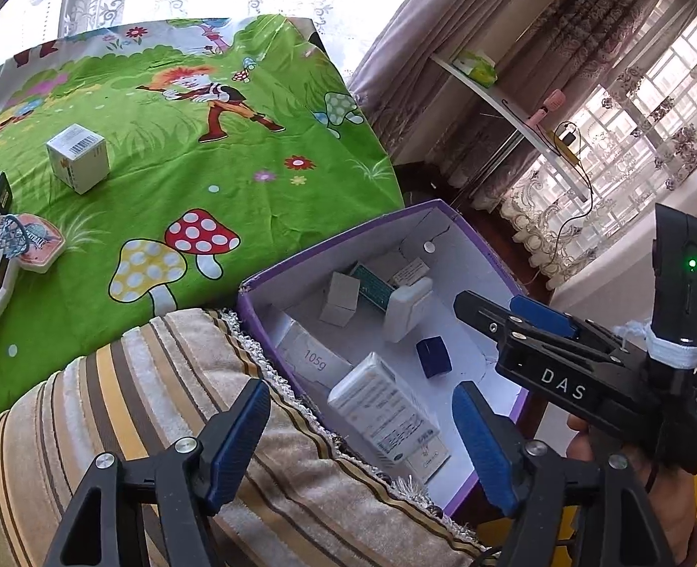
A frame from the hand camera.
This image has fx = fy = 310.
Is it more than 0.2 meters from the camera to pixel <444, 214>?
Yes
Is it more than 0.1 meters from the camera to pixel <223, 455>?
No
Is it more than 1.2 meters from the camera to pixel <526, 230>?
Yes
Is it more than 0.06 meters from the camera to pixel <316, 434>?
Yes
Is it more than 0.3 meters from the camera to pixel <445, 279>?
Yes
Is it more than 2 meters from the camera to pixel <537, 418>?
No
